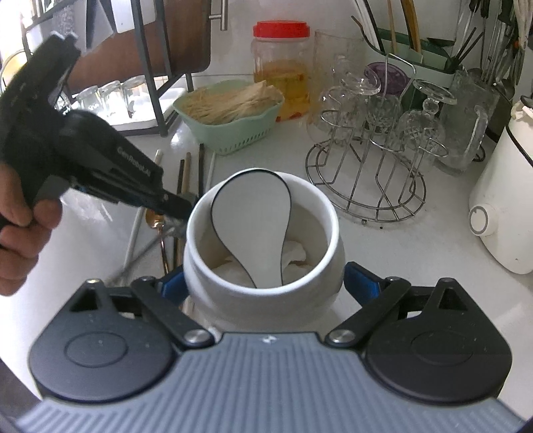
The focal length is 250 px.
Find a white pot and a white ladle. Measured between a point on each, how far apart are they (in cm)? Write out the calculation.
White pot: at (234, 307), depth ~ 8.7 cm
White ladle: at (250, 208), depth ~ 11.8 cm
Gap in the image plane ~ 3.7 cm
Depth gap = 11.8 - 8.7 = 3.1 cm
Straight-line distance = sqrt(gap in the image plane**2 + depth gap**2) = sqrt(3.7**2 + 3.1**2) = 4.8 cm
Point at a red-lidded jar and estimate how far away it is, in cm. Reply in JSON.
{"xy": [280, 45], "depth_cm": 32.1}
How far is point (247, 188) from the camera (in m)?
0.117
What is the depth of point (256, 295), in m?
0.082
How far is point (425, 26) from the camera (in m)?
0.302
